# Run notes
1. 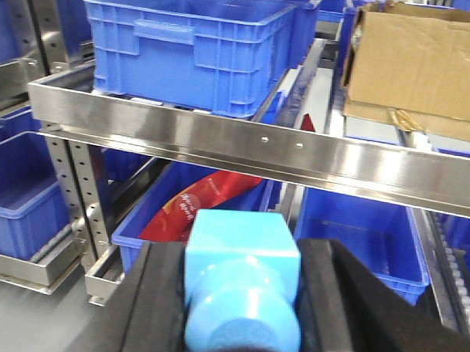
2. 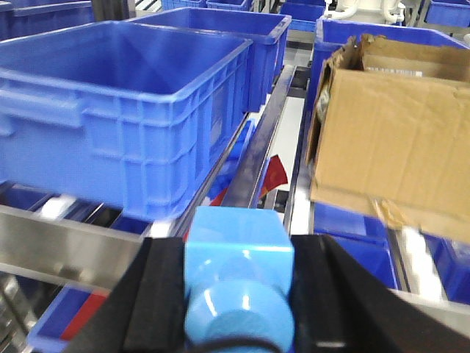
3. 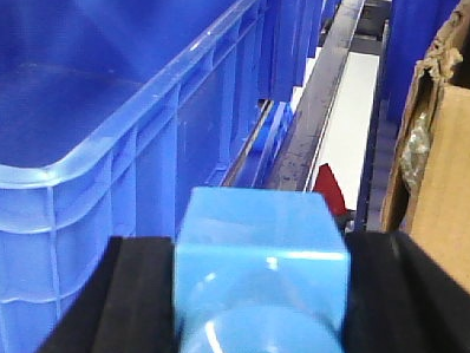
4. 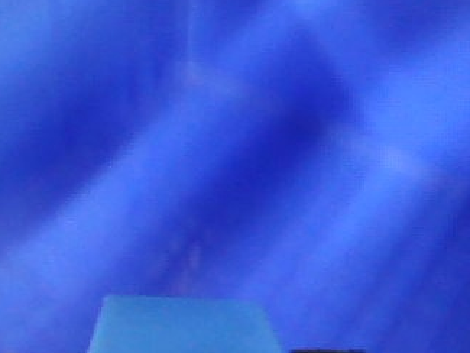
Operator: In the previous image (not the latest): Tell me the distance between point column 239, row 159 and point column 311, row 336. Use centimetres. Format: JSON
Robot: {"value_cm": 55.6}
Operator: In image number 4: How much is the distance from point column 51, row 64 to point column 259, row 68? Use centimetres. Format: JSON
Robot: {"value_cm": 15.4}
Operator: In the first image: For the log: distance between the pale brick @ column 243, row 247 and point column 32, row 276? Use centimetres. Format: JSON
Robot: {"value_cm": 129.9}
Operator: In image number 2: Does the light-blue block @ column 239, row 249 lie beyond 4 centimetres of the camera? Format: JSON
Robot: {"value": true}
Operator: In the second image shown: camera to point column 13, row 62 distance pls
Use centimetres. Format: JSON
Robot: {"value_cm": 54.8}
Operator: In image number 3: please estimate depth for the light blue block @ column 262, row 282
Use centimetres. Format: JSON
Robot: {"value_cm": 9.9}
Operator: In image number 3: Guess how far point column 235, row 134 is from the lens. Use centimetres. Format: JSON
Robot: {"value_cm": 61.1}
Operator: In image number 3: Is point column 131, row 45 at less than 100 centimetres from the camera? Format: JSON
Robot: {"value": true}
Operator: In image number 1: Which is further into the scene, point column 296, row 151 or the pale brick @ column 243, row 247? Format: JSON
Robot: {"value": "point column 296, row 151"}
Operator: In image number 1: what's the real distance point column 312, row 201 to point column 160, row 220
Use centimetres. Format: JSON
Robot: {"value_cm": 62.6}
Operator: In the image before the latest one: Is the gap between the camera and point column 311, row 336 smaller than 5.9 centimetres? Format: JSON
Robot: {"value": false}
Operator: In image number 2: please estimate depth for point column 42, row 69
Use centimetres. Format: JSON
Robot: {"value_cm": 61.3}
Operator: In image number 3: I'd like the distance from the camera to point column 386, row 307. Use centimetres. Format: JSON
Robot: {"value_cm": 9.5}
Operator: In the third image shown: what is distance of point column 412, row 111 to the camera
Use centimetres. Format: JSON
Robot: {"value_cm": 34.6}
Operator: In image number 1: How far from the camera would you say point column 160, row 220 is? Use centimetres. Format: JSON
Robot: {"value_cm": 118.0}
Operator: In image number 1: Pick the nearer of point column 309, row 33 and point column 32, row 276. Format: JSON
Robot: {"value": "point column 309, row 33"}
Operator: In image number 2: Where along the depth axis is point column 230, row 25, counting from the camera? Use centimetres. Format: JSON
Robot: {"value_cm": 125.8}
